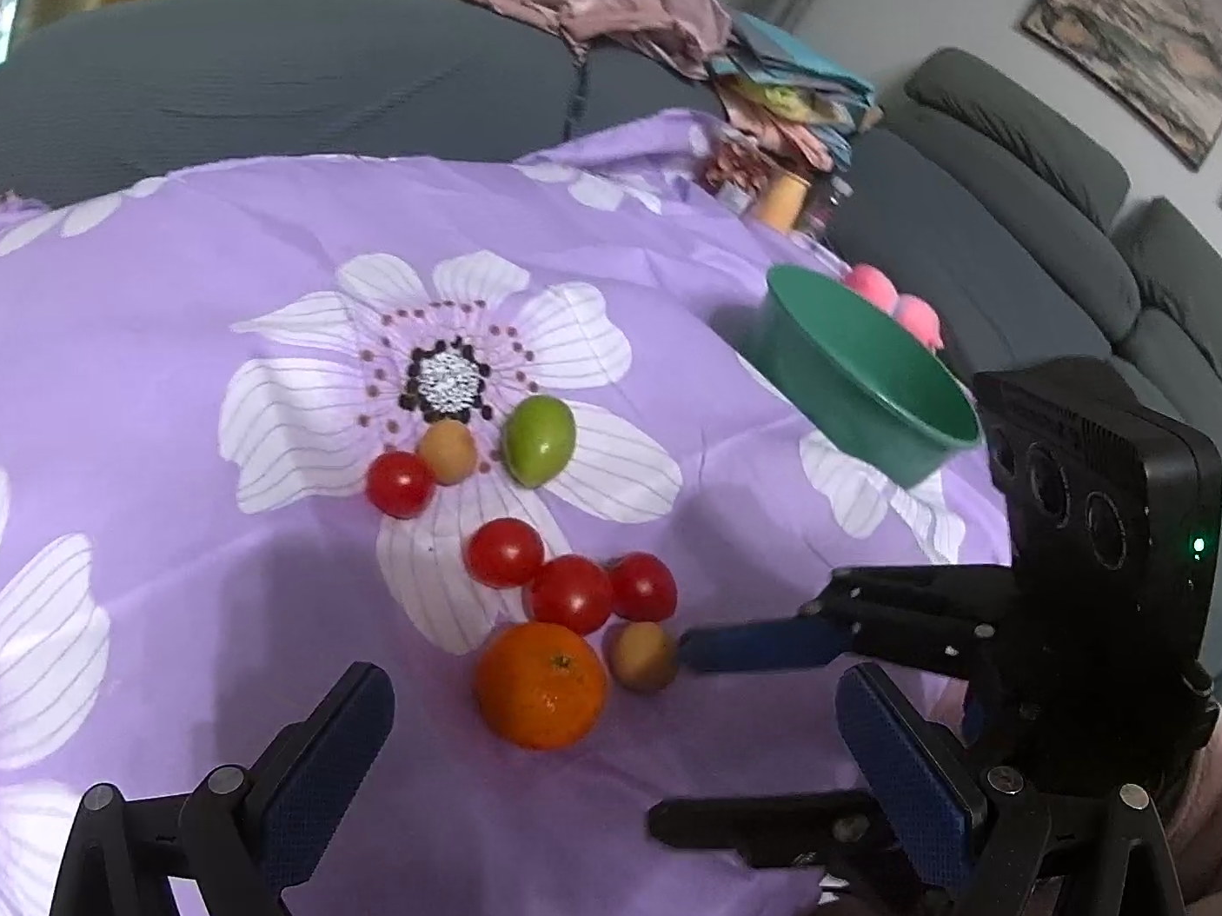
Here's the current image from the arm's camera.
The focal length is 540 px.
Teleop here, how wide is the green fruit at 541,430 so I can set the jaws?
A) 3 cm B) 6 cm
A) 3 cm
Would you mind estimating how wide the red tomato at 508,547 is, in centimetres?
3 cm
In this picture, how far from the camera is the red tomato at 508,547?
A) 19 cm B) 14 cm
A) 19 cm
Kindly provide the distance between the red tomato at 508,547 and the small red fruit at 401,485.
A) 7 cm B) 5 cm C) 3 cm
B) 5 cm
